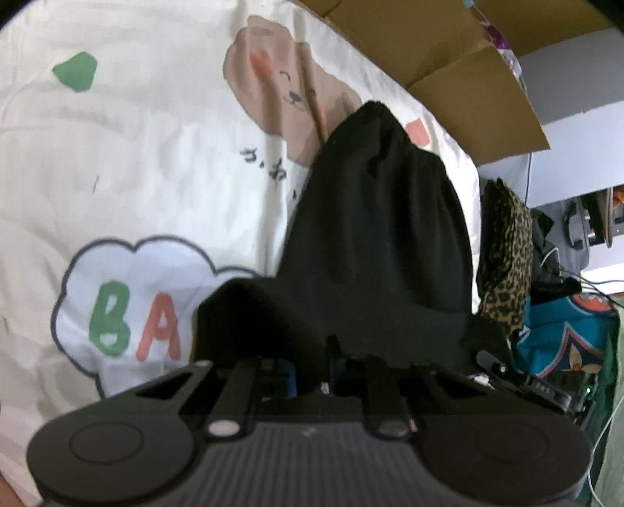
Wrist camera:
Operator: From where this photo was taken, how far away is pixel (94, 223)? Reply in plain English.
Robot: The camera depth at pixel (94, 223) is 132 millimeters.
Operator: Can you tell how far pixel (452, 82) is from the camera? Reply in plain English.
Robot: From the look of it, pixel (452, 82) is 367 millimeters from the camera.
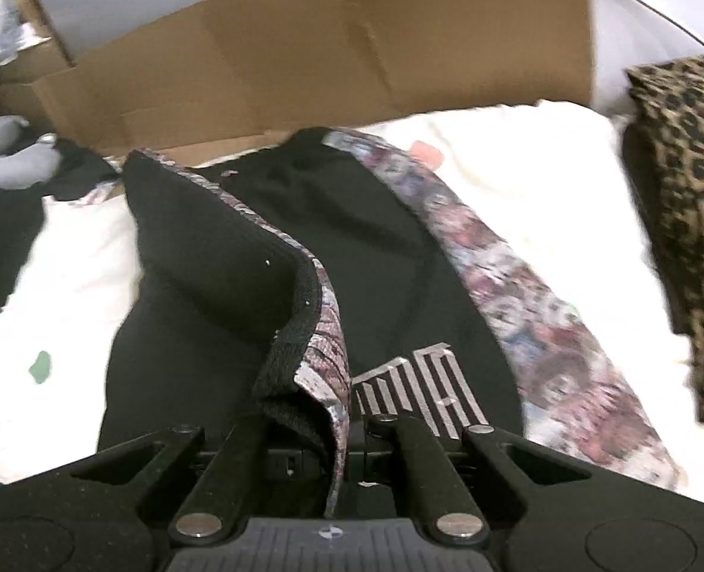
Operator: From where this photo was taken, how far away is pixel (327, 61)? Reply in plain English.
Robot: The camera depth at pixel (327, 61) is 490 millimeters.
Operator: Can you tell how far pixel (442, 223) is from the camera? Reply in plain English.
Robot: From the look of it, pixel (442, 223) is 346 millimeters from the camera.
